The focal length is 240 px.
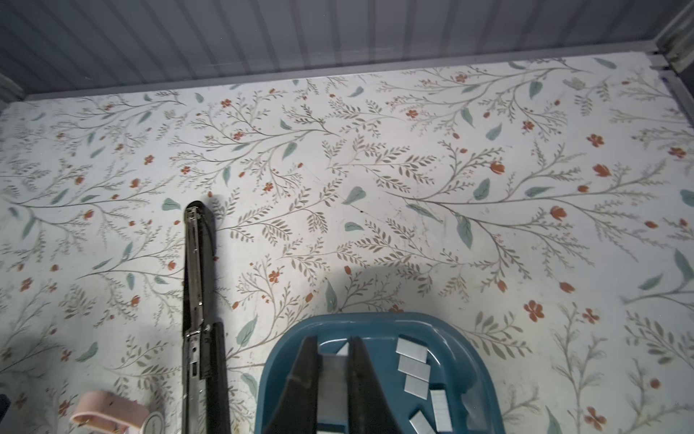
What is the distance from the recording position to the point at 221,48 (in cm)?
42.0

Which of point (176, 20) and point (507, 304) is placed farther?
point (176, 20)

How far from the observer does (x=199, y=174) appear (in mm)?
356

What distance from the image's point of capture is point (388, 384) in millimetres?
221

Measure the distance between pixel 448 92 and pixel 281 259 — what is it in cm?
31.6

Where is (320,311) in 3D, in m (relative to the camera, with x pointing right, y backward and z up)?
(-0.015, -0.258, -0.099)

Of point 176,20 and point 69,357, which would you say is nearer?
point 69,357

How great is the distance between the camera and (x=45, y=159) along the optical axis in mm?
418

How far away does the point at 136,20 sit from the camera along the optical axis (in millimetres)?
390

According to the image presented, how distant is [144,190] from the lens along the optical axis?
0.359 meters

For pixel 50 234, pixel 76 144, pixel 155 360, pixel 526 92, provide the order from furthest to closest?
pixel 76 144 > pixel 50 234 > pixel 526 92 > pixel 155 360

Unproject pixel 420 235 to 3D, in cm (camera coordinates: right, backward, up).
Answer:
(9.8, -27.5, -2.6)

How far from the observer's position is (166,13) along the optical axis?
378mm

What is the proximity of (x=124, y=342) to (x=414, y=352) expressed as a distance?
316 millimetres

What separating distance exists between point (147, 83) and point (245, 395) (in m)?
0.568

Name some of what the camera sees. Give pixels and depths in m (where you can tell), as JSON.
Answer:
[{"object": "staples", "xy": [412, 366], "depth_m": 0.220}, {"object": "blue tray", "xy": [375, 319]}]

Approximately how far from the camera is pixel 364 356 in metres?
0.079

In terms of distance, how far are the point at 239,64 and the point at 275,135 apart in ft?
0.612
